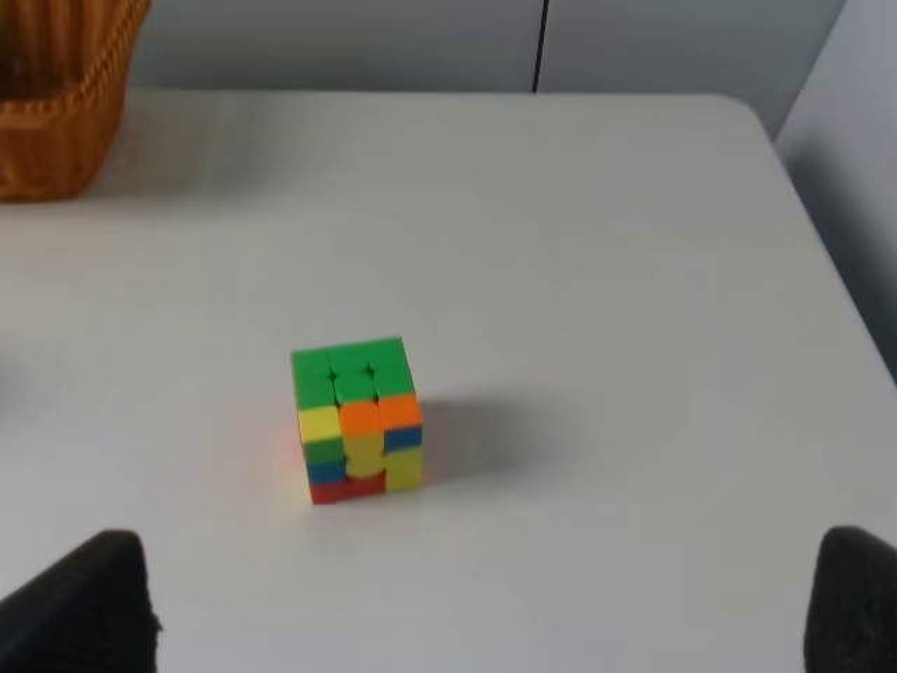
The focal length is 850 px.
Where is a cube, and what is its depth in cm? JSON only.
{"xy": [359, 417], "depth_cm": 38.3}
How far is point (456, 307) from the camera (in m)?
0.514
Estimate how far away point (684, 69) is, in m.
0.746
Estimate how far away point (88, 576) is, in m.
0.105
